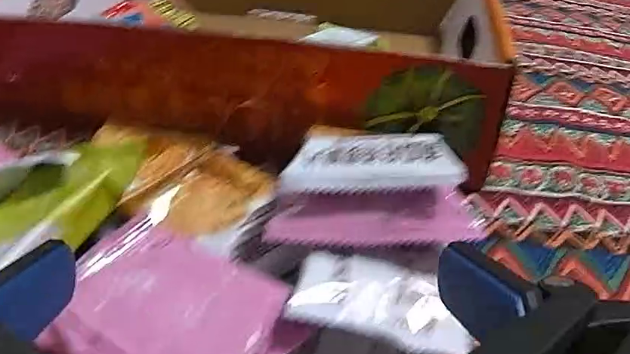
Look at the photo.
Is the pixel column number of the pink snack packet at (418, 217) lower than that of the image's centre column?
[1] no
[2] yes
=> [1] no
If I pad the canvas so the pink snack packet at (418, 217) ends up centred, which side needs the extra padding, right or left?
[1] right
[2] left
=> [1] right
